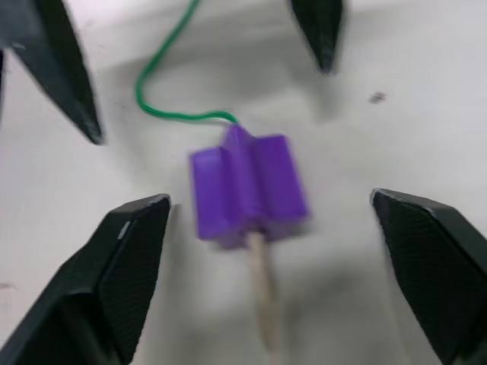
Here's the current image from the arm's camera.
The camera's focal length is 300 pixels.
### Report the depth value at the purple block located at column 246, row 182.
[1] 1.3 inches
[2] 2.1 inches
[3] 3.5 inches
[3] 3.5 inches

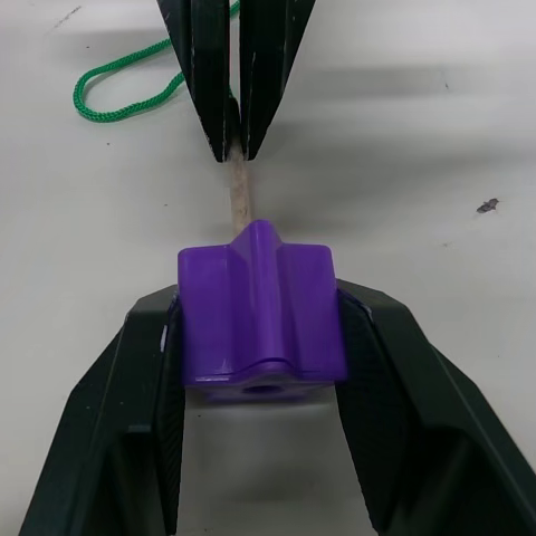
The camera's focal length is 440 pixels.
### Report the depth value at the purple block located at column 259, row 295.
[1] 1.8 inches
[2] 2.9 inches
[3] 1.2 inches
[2] 2.9 inches

